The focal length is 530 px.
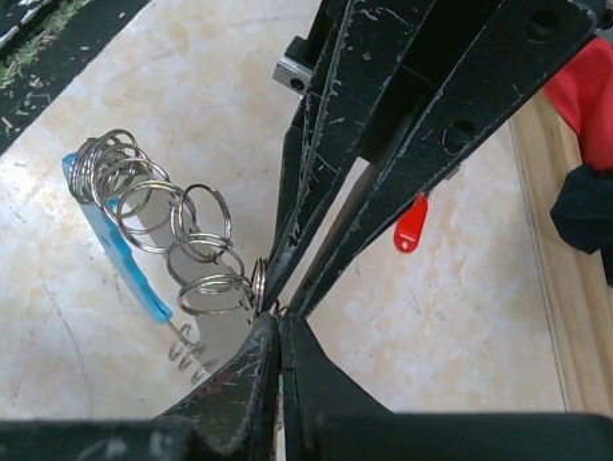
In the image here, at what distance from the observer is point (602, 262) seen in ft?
1.475

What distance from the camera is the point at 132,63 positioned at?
0.349 m

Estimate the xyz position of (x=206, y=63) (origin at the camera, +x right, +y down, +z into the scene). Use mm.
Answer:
(-70, -116, 369)

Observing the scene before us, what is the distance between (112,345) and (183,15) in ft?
0.748

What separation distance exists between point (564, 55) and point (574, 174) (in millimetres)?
311

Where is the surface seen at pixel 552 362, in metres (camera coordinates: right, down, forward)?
(0.214, 0.115, 0.450)

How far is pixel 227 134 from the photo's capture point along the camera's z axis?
367 mm

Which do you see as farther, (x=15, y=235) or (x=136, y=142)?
(x=136, y=142)

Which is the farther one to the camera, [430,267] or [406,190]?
[430,267]

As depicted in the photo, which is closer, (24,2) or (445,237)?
(24,2)

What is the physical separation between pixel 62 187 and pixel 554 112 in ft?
1.213

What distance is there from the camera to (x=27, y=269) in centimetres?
30.7

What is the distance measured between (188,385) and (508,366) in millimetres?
264

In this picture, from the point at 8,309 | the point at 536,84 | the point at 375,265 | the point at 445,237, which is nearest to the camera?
the point at 536,84

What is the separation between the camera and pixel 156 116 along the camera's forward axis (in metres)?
0.350

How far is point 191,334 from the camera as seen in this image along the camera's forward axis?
1.106 feet

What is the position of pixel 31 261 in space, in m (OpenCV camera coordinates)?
(-0.165, 0.019, 0.308)

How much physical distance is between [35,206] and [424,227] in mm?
278

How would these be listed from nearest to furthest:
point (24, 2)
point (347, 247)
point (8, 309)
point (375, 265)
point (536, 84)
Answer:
point (536, 84)
point (347, 247)
point (8, 309)
point (24, 2)
point (375, 265)

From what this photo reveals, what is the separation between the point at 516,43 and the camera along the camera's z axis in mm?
128

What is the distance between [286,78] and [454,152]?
82mm

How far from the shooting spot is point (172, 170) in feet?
1.145

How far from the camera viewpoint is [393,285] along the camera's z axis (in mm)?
401
